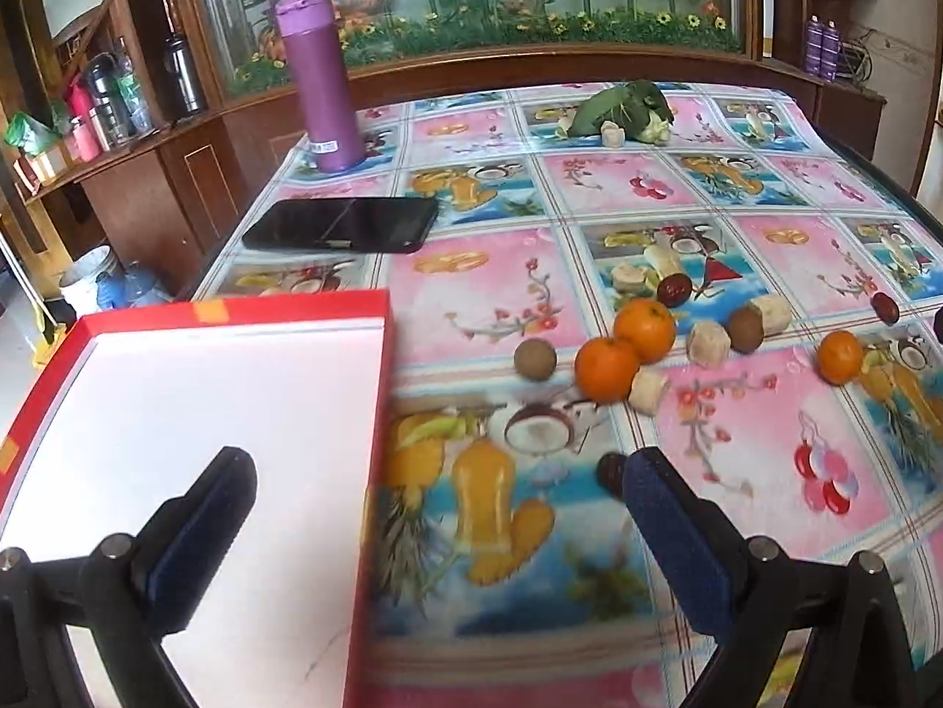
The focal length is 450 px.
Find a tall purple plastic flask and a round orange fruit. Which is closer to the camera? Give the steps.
Tall purple plastic flask: pixel (305, 14), depth ≈ 37.7 cm
Round orange fruit: pixel (604, 363), depth ≈ 20.2 cm
Compare the depths: 20.2 < 37.7
Closer: round orange fruit
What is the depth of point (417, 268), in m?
0.327
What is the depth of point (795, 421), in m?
0.180
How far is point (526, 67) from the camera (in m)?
1.140
